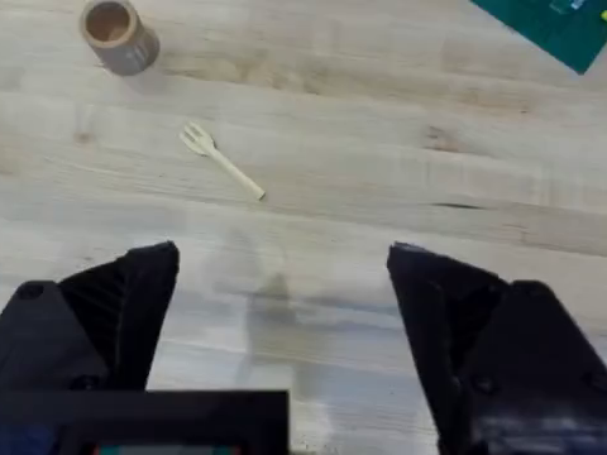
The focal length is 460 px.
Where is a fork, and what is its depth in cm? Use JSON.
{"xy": [223, 159], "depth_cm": 49.1}
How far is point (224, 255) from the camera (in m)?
0.479
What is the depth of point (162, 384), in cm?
46.2
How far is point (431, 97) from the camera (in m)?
0.509
